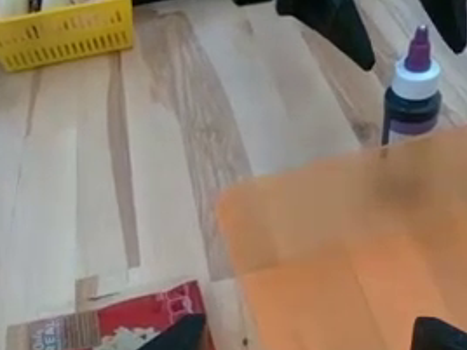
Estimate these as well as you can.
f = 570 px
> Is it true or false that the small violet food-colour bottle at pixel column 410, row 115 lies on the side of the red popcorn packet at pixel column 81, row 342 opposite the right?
False.
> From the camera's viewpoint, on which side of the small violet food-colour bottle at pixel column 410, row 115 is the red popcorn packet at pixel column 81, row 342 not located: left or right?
Right.
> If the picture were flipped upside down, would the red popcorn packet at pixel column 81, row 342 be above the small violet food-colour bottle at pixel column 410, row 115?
Yes.
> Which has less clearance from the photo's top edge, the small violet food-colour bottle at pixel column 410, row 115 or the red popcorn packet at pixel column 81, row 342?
The small violet food-colour bottle.
